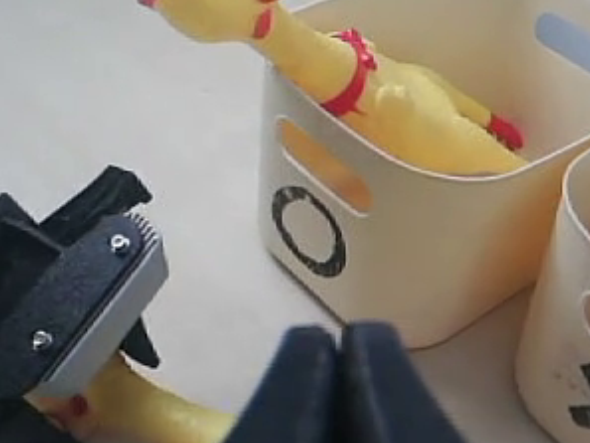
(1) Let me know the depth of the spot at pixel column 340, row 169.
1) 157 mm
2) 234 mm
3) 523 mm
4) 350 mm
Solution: 3)
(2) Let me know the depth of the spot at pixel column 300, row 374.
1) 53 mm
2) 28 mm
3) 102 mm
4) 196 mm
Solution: 3)
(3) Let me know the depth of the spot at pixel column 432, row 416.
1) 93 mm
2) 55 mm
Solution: 1)
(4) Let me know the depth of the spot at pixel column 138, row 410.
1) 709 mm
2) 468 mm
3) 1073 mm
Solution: 2)
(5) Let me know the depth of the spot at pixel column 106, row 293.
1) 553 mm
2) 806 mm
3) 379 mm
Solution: 3)
